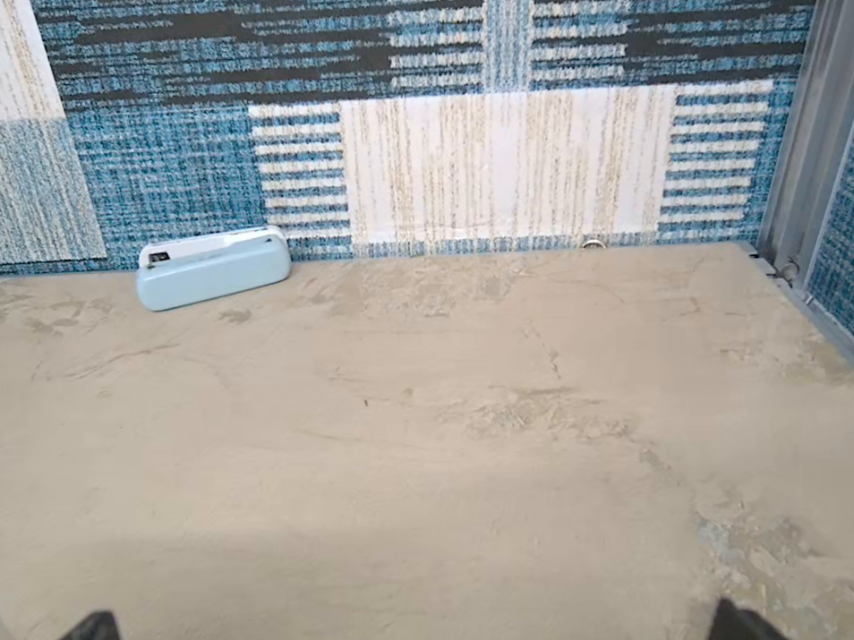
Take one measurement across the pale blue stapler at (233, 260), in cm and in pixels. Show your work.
Actual span: about 10.6 cm
Edges: (136, 282), (289, 249)
Apparent span = sqrt((289 - 136)^2 + (282 - 249)^2) = 157 px
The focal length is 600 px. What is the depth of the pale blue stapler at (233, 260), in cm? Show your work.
Distance = focal length * actual span / apparent span = 600 * 10.6 / 157 = 40.5 cm
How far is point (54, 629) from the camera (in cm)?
23.6
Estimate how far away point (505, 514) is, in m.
0.273
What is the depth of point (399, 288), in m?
0.439
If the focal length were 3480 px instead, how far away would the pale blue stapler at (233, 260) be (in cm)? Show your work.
Distance = focal length * actual span / apparent span = 3480 * 10.6 / 157 = 235.0 cm
